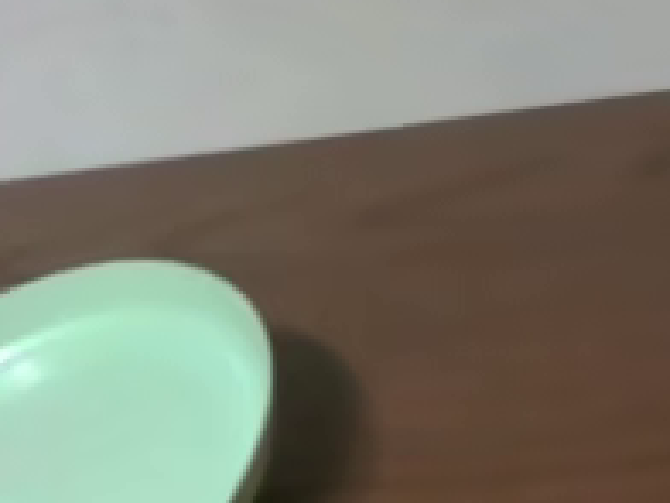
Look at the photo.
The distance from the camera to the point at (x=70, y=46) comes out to 65.3 centimeters.
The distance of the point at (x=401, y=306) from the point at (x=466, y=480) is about 11.8 centimeters.
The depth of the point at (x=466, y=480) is 36.7 centimeters.
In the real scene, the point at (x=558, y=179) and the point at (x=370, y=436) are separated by 19.2 centimeters, point to point.
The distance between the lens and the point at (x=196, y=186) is 63.1 centimeters.
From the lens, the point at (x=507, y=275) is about 47.2 centimeters away.
